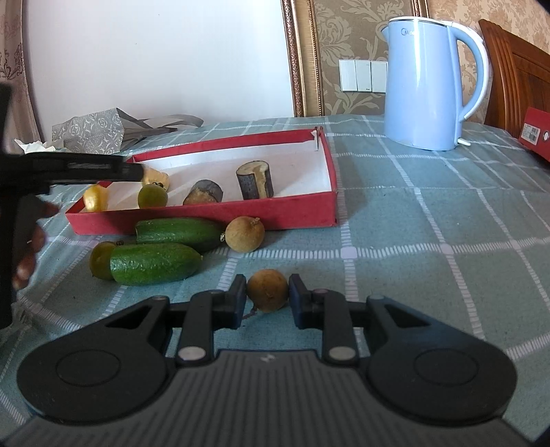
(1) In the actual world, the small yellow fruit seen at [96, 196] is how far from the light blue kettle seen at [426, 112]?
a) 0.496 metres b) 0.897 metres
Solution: a) 0.496 metres
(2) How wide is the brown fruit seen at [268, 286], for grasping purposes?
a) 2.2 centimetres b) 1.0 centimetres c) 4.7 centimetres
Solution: a) 2.2 centimetres
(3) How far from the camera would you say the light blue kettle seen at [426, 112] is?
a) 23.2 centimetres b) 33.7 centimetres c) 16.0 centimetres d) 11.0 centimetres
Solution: b) 33.7 centimetres
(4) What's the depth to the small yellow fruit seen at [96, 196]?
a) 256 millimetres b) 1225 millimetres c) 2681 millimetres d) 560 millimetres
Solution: a) 256 millimetres
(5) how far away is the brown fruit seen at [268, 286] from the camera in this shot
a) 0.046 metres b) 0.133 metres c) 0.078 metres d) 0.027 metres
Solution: b) 0.133 metres
